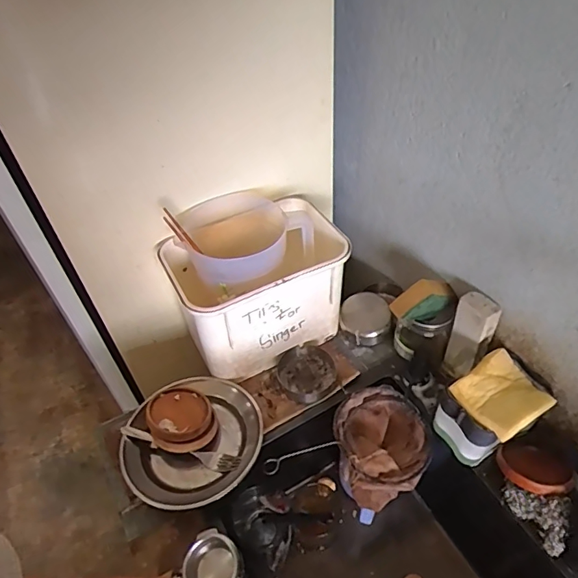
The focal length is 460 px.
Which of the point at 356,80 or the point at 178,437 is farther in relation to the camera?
the point at 356,80

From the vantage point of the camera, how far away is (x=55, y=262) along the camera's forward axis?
73.7 centimetres

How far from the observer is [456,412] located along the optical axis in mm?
649

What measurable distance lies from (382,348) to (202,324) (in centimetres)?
35.7

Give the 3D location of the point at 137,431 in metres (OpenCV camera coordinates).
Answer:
(-0.237, 0.223, 0.724)

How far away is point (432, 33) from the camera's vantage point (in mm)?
610

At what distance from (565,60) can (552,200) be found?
5.95 inches

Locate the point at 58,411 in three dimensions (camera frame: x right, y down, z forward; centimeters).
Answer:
(-95.4, 50.7, 191.6)

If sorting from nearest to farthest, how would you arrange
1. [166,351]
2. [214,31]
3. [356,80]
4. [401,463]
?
1. [214,31]
2. [401,463]
3. [356,80]
4. [166,351]

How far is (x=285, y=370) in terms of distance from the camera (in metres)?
0.812

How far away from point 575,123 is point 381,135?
1.110ft

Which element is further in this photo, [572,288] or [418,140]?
[418,140]

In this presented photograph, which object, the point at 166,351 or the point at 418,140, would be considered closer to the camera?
the point at 418,140

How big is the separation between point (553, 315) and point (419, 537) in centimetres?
64.2

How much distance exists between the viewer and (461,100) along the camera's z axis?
0.606m

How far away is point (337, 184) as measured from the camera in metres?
0.959

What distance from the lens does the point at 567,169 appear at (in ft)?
1.682

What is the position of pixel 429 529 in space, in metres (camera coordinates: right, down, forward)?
(0.305, 0.522, 1.003)

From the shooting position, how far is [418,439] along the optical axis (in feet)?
2.318

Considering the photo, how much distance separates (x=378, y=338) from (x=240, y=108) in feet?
1.507

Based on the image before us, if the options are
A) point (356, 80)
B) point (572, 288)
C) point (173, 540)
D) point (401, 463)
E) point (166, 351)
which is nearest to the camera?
point (572, 288)

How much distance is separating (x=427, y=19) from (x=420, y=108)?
0.375 feet

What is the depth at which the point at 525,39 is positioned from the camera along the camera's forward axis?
0.495m
